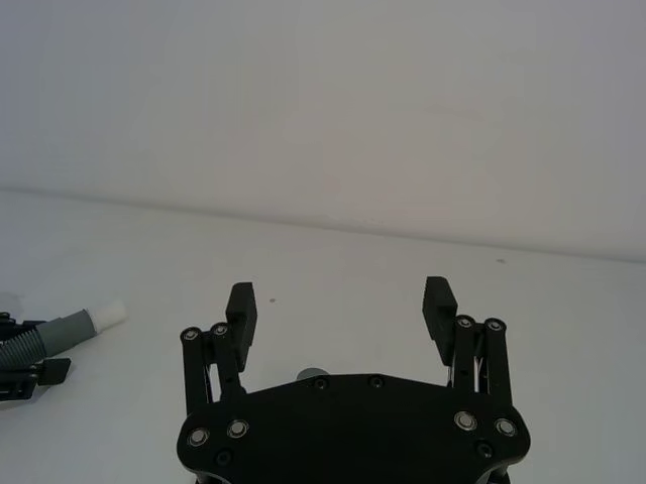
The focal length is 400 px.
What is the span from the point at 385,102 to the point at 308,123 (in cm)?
8.6

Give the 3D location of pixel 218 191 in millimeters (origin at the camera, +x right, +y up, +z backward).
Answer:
(-132, 63, -492)

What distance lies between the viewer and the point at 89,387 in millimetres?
270

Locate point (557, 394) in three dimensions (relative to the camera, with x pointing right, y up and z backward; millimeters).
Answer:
(167, -110, -281)

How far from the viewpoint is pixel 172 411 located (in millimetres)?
260

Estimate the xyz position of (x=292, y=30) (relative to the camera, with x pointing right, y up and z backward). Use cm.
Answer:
(-3.2, 20.8, -38.9)

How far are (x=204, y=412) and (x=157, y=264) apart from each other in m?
0.307

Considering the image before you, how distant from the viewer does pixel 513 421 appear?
0.103 meters

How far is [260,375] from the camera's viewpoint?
287 millimetres

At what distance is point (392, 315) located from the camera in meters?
0.343

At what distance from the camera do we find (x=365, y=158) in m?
0.443

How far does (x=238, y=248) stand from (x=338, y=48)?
0.736ft

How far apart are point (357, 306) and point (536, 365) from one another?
147mm

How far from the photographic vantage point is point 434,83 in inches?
15.28

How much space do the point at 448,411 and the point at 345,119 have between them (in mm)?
365

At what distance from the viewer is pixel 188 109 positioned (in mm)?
454

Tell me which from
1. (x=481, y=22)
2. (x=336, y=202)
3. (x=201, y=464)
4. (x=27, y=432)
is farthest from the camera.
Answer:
(x=336, y=202)

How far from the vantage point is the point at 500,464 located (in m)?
0.094

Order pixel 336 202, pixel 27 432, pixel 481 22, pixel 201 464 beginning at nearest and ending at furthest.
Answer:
pixel 201 464 < pixel 27 432 < pixel 481 22 < pixel 336 202

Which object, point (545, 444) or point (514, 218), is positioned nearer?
point (545, 444)

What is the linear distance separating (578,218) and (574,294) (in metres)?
0.098

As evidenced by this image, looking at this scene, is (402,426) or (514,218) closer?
(402,426)

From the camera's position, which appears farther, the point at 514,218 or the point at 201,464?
the point at 514,218
